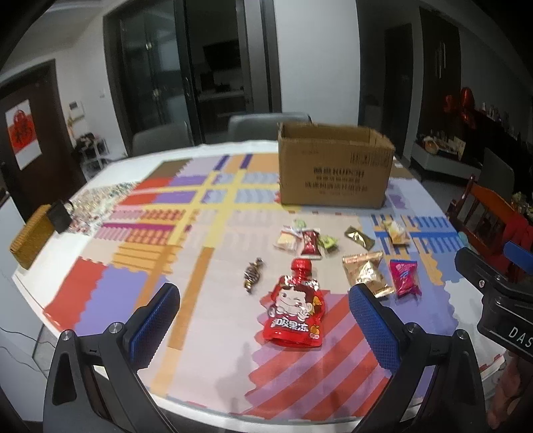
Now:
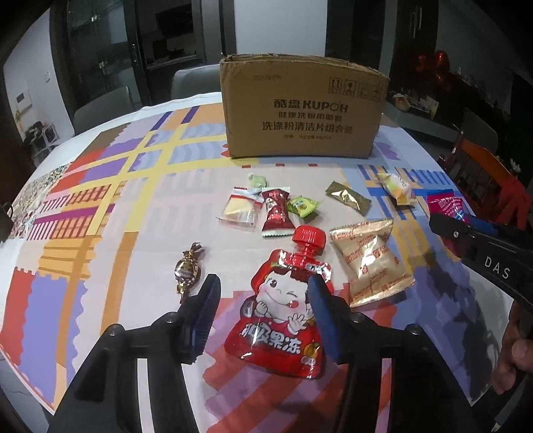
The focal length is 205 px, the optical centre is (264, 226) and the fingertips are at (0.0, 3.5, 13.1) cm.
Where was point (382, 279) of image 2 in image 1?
[371, 287]
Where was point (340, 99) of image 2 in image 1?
[358, 167]
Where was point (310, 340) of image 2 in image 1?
[313, 323]
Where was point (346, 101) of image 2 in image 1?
[363, 168]
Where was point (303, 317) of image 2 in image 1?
[306, 311]
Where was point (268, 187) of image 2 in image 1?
[306, 228]
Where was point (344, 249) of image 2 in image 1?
[349, 269]
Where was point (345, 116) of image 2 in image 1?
[362, 179]
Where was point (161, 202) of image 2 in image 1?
[232, 229]
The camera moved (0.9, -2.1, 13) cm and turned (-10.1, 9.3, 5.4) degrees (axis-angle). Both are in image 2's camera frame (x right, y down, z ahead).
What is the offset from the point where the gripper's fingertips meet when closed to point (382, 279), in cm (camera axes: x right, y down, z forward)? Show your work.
Match in image 1: (371, 287)
Lens distortion: too large to triangulate
Depth ~ 15.5 cm
Right of the camera ~ 10.5 cm
Down from the camera ~ 4.7 cm
From the fingertips = (right, down, depth) - fingertips = (10.5, 4.7, 15.5) - (0.0, 3.5, 13.1) = (10.5, 1.2, 2.4) cm
Would the fingertips close on that exact spot? no
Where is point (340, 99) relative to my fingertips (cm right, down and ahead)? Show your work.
Match in image 1: (358, 167)
Lens distortion: too large to triangulate
Depth ~ 21.8 cm
Right of the camera ~ 10.0 cm
Down from the camera ~ -16.7 cm
From the fingertips = (right, down, depth) - fingertips = (10.0, -16.7, 21.8) - (0.0, 3.5, 13.1) = (10.0, -20.2, 8.7) cm
Would the fingertips close on that exact spot? no
